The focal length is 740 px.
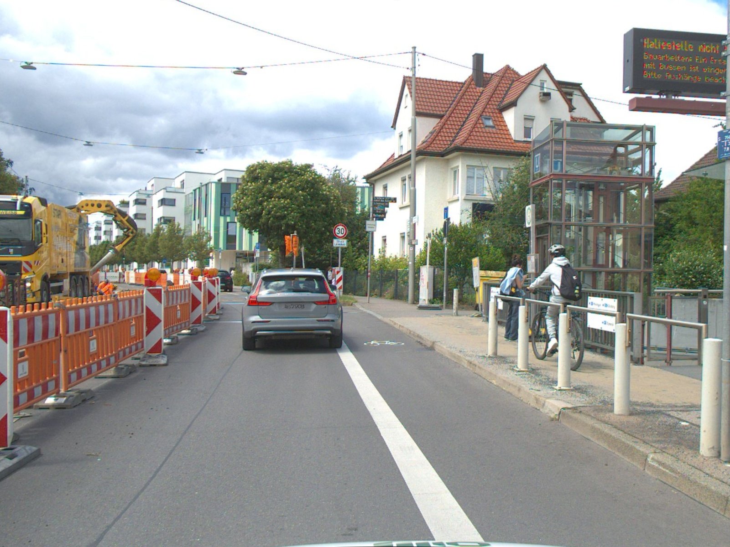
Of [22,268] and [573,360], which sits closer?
[573,360]

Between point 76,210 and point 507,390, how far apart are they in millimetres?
29458

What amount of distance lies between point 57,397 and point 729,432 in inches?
267

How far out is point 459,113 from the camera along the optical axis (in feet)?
138

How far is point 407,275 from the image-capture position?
3435cm

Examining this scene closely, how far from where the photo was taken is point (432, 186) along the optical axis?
39372 mm

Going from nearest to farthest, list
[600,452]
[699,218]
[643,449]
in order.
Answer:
[643,449] < [600,452] < [699,218]

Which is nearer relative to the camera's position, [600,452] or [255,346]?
[600,452]

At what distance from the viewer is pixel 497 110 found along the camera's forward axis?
40560 millimetres

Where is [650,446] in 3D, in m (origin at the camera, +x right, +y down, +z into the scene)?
(2.19, 1.27, 5.59)

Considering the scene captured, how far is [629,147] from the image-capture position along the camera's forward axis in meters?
21.5

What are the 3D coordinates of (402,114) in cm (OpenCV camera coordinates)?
(228, -930, 4507)

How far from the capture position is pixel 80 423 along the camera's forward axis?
7.30 m

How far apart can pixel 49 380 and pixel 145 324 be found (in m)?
4.21

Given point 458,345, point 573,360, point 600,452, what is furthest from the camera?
point 458,345

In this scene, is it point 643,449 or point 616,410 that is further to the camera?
point 616,410

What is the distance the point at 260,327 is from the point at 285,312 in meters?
0.51

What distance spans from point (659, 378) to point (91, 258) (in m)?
29.0

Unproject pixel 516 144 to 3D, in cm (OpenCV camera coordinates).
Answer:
(805, -654, 3877)

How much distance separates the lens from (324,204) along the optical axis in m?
41.0

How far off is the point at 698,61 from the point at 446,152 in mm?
32123

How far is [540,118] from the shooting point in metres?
39.6

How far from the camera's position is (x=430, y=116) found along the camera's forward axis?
139 feet
